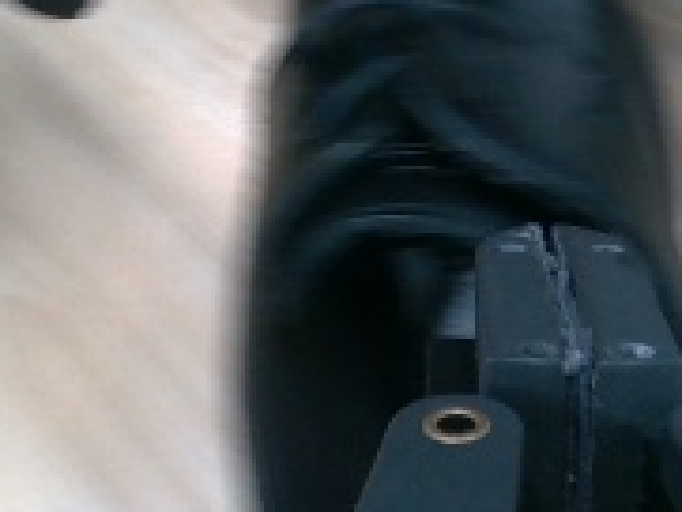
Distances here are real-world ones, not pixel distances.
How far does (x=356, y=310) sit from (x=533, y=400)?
77 mm

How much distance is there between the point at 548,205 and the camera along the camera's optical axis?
0.148 metres

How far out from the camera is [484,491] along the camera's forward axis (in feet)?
0.206

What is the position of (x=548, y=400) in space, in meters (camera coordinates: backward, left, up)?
(-0.079, -0.020, -0.014)

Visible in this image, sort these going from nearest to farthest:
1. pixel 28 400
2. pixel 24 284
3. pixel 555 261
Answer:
pixel 555 261 < pixel 28 400 < pixel 24 284

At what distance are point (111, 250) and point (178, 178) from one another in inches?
1.24

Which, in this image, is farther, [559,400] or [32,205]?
[32,205]

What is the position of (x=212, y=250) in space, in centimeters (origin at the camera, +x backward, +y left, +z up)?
(-26.6, 3.8, 0.2)

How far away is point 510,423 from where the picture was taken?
0.070 m

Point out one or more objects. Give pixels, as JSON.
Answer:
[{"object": "black leather lace-up shoe", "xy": [438, 43]}]

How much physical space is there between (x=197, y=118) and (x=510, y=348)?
0.749ft

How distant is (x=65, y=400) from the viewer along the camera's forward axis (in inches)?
10.34

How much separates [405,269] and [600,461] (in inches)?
2.88

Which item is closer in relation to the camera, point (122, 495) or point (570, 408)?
point (570, 408)

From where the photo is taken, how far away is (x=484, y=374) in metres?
0.080

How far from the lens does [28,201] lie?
30.4 cm

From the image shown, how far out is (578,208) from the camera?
0.486ft

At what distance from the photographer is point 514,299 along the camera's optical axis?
0.294ft
